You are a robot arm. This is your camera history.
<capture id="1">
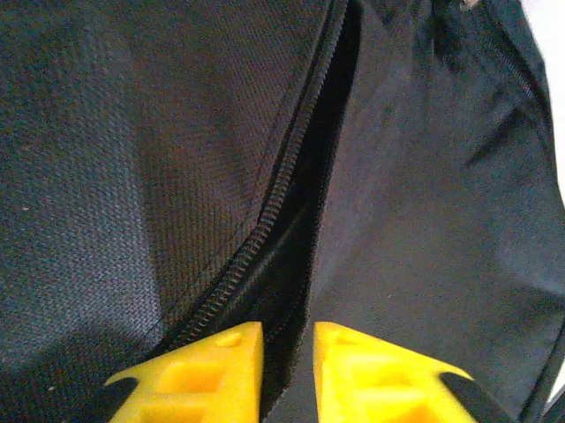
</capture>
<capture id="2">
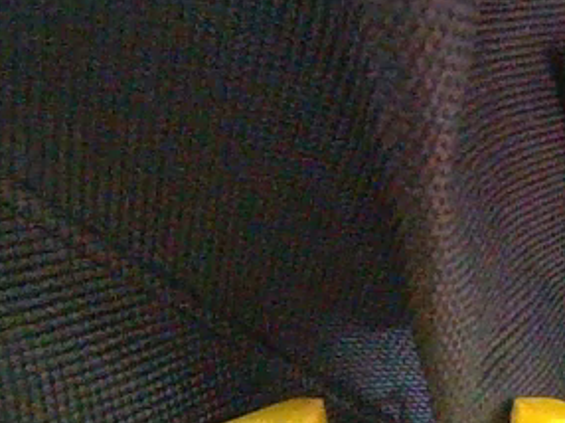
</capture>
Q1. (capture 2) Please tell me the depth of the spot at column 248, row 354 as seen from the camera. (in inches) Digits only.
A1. 3.5

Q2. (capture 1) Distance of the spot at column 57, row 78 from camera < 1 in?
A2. No.

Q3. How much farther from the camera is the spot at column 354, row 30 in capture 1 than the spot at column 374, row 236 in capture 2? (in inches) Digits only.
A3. 1.6

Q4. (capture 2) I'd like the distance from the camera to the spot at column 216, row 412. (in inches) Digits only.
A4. 3.5

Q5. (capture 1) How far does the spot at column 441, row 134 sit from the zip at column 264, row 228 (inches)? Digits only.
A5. 5.0

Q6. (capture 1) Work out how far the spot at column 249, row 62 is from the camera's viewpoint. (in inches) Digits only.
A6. 4.1

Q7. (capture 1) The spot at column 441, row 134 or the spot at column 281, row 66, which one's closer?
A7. spot at column 281, row 66

